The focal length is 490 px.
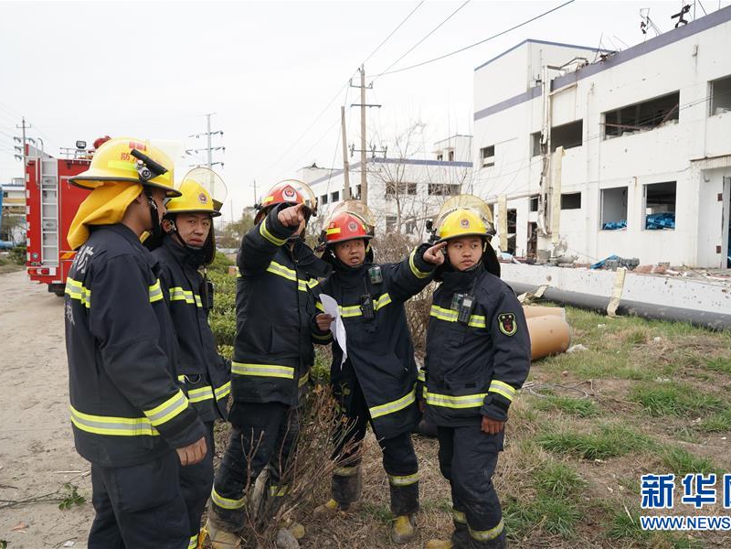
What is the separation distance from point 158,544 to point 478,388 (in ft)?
5.30

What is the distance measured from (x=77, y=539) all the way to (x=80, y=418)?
5.18 feet

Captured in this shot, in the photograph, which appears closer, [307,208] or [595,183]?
[307,208]

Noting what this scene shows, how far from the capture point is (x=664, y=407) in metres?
4.85

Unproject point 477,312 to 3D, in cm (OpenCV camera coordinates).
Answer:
(61, 21, 269)

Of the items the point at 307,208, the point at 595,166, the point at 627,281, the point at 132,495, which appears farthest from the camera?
the point at 595,166

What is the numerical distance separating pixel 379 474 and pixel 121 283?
2538mm

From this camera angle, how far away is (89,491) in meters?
3.44

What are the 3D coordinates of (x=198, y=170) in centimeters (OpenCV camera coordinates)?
(-99, -62, 296)

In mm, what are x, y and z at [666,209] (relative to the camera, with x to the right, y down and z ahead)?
(15182, -3294, 24711)

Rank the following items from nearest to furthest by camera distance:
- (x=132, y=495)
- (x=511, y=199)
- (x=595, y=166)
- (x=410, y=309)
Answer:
(x=132, y=495), (x=410, y=309), (x=595, y=166), (x=511, y=199)

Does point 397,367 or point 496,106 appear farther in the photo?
point 496,106

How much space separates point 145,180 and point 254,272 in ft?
2.69

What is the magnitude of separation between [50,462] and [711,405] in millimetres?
5950

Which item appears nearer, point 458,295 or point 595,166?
point 458,295

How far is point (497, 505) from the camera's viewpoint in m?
2.54

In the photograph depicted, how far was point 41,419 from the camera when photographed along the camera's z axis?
4754 millimetres

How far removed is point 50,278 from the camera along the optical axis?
36.2ft

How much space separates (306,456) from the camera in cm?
275

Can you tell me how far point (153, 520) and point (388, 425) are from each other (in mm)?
1306

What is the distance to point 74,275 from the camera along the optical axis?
182cm

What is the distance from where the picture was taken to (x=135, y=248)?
6.31 feet

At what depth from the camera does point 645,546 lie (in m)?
2.83
